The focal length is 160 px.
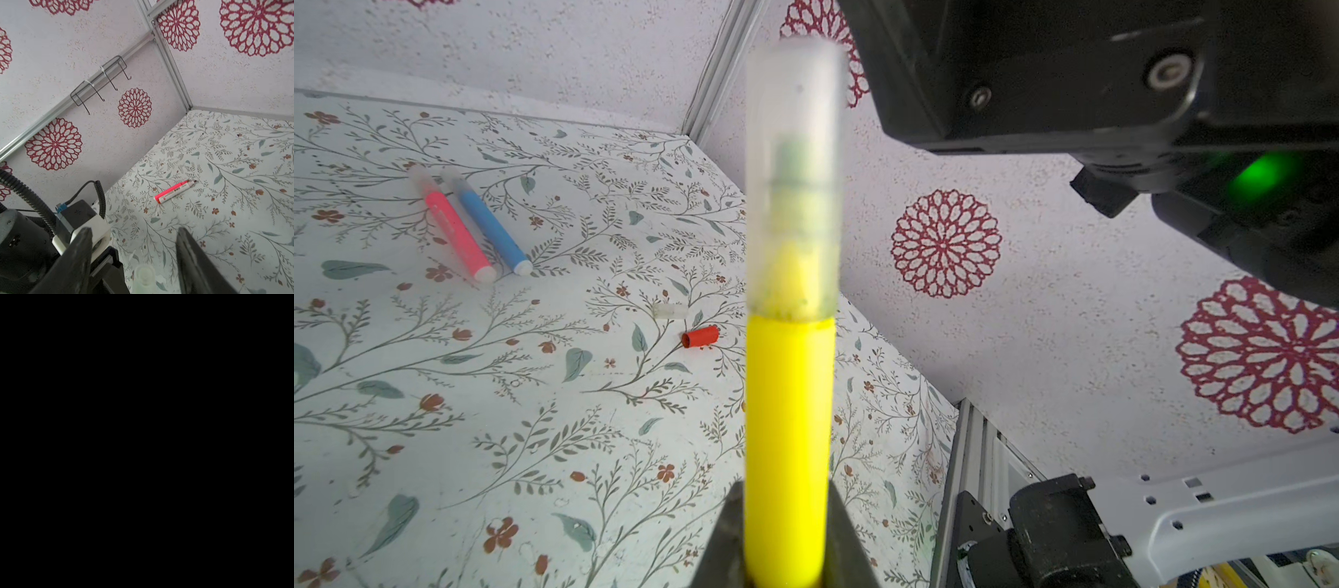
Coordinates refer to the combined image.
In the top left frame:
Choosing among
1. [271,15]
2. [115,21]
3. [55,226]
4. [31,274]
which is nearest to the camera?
[55,226]

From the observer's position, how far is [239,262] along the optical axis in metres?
0.33

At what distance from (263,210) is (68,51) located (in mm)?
731

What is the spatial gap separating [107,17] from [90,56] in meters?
0.15

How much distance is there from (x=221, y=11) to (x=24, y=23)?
608mm

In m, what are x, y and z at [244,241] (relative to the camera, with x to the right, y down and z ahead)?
(0.195, 0.177, 0.352)

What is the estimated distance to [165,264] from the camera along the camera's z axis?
1.288 feet

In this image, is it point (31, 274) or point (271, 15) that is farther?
point (271, 15)

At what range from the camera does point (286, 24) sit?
395 millimetres

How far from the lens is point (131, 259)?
444mm

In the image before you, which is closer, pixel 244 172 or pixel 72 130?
pixel 244 172

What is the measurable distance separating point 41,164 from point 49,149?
0.222 ft

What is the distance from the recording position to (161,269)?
390 mm

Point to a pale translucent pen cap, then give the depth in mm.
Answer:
(143,277), 394 mm

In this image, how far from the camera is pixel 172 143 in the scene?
2.316 feet

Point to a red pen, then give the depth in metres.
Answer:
[174, 191], 0.510 metres

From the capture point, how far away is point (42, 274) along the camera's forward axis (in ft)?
0.64

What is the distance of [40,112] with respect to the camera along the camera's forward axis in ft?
1.90

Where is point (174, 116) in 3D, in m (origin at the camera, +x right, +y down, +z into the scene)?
(0.142, -0.151, 0.872)
